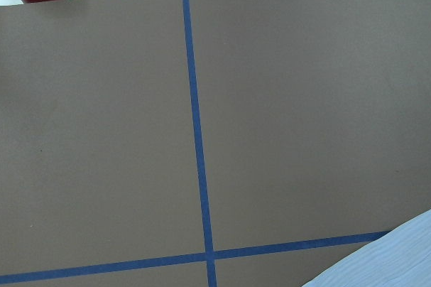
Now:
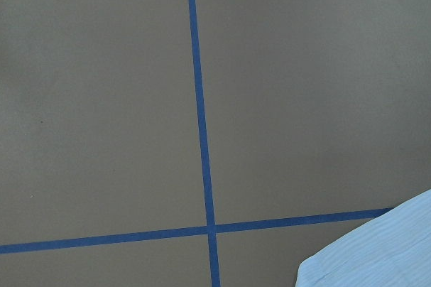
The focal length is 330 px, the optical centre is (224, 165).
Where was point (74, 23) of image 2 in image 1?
[73, 51]
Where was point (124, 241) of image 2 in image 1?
[124, 270]
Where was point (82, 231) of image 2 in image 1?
[82, 259]
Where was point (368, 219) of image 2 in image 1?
[365, 243]
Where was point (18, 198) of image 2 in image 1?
[19, 227]
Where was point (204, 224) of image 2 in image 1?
[203, 250]
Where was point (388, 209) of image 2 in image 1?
[384, 232]
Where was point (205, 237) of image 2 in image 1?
[204, 264]
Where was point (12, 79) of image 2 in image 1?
[12, 108]
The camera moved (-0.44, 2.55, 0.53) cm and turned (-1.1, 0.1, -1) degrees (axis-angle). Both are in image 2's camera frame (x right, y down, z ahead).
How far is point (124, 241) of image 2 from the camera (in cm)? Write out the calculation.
Same point in image 1: (124, 270)
Lens distortion: small
Without the rotation = (124, 270) rotated by (1.1, -0.1, 1) degrees = (122, 261)
Parallax in y = 261 - 241 = 20 px
Pixels from centre = 261 - 165 = 96 px
Depth = (focal length · move down - pixels from centre · move ahead) / parallax = (330 · 2.55 - 96 · 0.53) / 20 = (841.5 - 50.88) / 20 = 790.62 / 20 = 39.5 cm
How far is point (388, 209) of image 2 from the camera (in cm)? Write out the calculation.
Same point in image 1: (384, 232)
Lens distortion: small
Without the rotation = (384, 232) rotated by (1.1, -0.1, 1) degrees = (382, 228)
Parallax in y = 228 - 209 = 19 px
Pixels from centre = 228 - 165 = 63 px
Depth = (focal length · move down - pixels from centre · move ahead) / parallax = (330 · 2.55 - 63 · 0.53) / 19 = (841.5 - 33.39) / 19 = 808.11 / 19 = 42.5 cm
